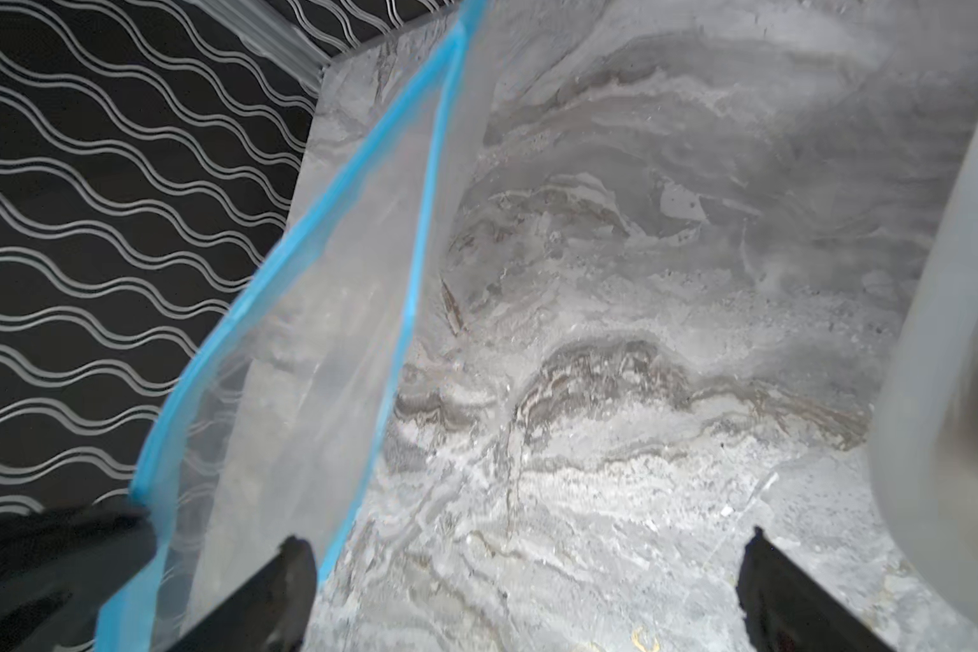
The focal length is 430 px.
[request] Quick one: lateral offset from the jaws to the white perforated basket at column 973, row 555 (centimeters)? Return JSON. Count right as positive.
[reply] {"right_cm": 18.2}
